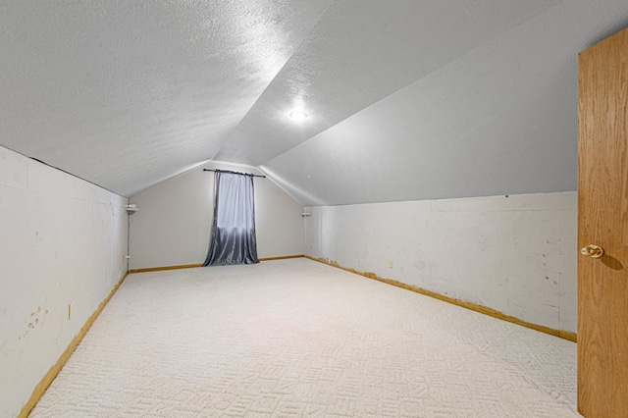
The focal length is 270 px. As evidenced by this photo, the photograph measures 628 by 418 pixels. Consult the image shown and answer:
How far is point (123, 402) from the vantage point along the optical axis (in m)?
1.36

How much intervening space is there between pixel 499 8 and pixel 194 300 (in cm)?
342

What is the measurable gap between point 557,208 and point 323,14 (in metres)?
2.32

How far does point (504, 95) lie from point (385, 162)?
1.36m

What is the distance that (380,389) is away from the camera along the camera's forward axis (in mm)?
1476

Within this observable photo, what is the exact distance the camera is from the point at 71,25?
0.59m

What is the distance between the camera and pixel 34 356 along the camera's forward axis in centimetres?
133

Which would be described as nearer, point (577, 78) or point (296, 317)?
point (577, 78)

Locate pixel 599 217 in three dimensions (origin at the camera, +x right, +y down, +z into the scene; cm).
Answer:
(128, 4, 120)

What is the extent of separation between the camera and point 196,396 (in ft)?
4.62

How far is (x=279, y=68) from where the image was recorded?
1672 mm

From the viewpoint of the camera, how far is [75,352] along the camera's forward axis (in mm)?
1812

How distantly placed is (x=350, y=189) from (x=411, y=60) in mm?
2567

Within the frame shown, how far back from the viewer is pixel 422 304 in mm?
2895

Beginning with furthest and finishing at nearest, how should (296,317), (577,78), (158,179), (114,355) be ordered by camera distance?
(158,179), (296,317), (114,355), (577,78)

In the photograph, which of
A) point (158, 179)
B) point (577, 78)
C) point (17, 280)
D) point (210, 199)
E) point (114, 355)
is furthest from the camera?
point (210, 199)

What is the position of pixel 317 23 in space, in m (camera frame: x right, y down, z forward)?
(0.02, -0.89, 1.28)

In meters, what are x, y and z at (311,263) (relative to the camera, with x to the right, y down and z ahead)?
(-0.05, 1.10, 5.43)

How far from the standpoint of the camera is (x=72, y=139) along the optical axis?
4.07 feet

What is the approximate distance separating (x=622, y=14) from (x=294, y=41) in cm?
142

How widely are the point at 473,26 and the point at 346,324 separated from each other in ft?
7.31

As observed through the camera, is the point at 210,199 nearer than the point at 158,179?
No
